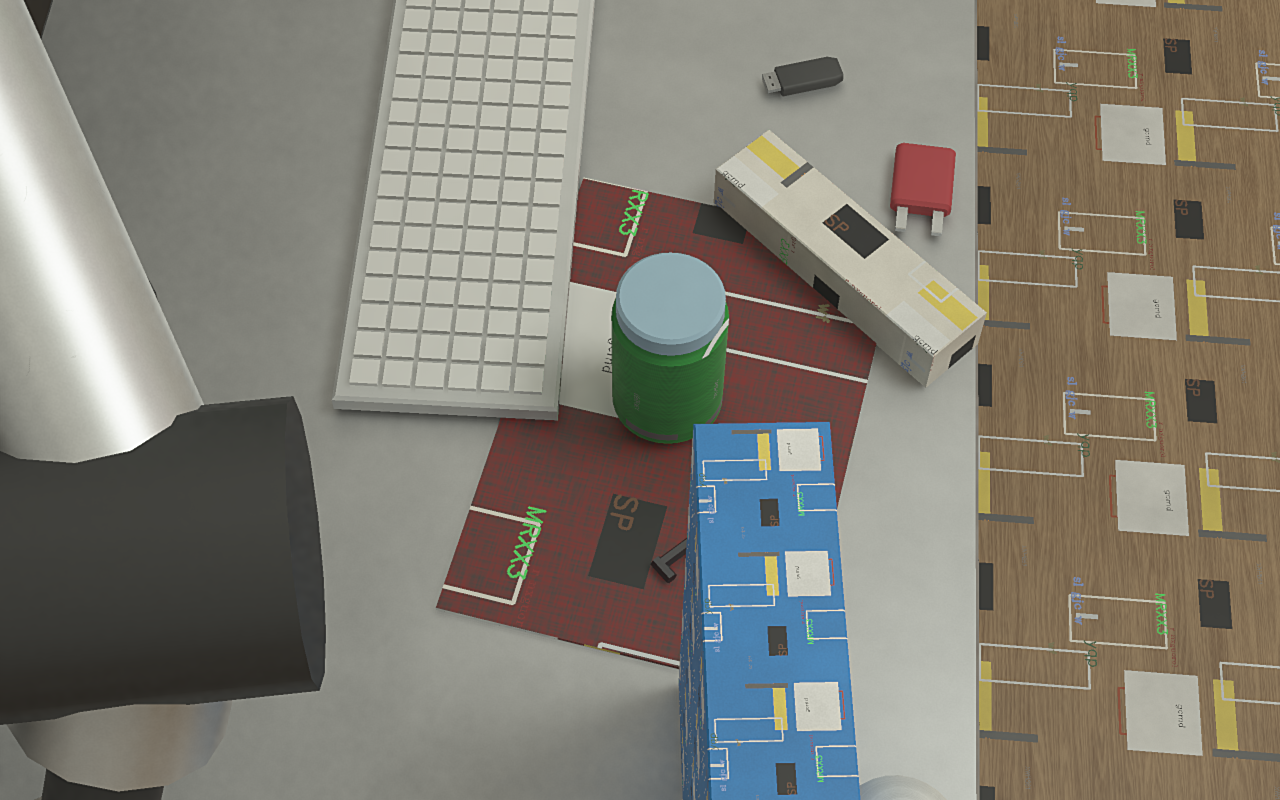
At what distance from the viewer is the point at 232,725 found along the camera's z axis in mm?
1077

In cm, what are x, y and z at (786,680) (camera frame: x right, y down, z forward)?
(5.7, 10.9, 78.8)

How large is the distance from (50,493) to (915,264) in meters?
0.661

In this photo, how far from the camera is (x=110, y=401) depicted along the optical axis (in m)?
0.646

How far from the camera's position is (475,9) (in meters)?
1.307

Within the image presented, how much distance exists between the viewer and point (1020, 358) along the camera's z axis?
2158 millimetres

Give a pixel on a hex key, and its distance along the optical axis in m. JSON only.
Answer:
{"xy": [669, 560], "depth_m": 1.118}

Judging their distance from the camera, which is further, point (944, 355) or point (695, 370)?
point (944, 355)

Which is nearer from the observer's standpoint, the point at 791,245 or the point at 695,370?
the point at 695,370

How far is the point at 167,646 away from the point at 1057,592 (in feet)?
4.917

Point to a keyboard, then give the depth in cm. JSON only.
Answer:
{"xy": [469, 211], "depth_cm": 122.5}

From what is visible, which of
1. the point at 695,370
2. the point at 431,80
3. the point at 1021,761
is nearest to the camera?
the point at 695,370

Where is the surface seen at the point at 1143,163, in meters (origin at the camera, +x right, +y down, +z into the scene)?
(0.571, -0.268, 2.291)

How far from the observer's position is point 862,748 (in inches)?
42.22

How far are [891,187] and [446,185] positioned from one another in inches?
10.87

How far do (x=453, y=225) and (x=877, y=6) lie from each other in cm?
33.1

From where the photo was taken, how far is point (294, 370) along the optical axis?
3.902 ft

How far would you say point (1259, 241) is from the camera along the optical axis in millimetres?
2237

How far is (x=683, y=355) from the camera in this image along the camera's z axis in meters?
1.083
